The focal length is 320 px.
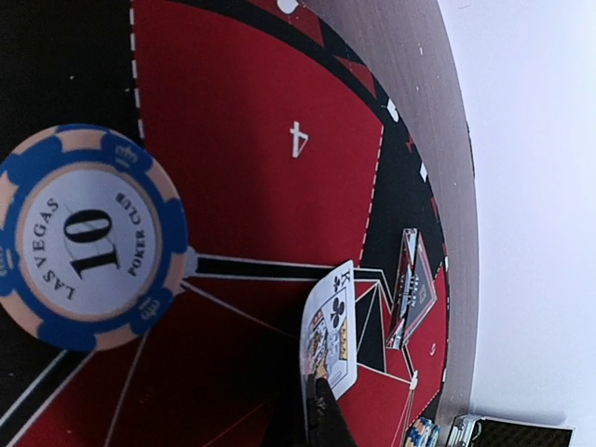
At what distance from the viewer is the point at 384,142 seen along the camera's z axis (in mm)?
162

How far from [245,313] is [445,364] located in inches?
10.85

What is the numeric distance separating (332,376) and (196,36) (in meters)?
0.132

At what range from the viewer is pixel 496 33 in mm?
336

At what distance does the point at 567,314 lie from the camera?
0.374m

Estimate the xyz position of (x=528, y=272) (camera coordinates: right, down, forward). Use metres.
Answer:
(0.356, 0.081, 0.406)

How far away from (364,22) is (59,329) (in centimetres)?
19.7

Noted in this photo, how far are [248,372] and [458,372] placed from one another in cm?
38.6

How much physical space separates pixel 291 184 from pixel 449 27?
0.443 meters

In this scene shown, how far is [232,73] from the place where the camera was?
0.086m

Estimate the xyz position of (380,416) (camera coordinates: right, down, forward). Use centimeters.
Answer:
(4.8, 11.9, 16.4)

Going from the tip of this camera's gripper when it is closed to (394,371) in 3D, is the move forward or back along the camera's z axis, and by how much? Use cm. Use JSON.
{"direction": "forward", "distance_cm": 8.3}

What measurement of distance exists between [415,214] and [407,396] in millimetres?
132

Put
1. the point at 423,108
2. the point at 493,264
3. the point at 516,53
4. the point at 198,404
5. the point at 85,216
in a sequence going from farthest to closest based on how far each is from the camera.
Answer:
the point at 493,264 > the point at 516,53 > the point at 423,108 > the point at 198,404 > the point at 85,216

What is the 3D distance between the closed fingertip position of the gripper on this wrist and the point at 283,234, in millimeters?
52

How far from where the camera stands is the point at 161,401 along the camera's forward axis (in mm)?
67

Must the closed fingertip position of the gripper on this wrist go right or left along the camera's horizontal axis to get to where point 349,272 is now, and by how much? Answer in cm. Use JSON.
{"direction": "right", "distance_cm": 1.8}

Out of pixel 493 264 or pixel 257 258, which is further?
pixel 493 264

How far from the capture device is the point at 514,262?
41.8 centimetres

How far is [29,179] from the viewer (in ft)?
0.123

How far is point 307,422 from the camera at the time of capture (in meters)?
0.065

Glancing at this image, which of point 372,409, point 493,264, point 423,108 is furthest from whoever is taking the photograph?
point 493,264

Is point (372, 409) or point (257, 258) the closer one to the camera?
point (257, 258)

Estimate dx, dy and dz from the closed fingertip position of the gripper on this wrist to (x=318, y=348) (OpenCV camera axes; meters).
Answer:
(0.004, -0.007, 0.019)

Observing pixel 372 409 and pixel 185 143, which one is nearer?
pixel 185 143

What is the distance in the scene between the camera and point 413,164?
196 millimetres

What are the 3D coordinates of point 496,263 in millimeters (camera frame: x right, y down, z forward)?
(311, 67, 437)
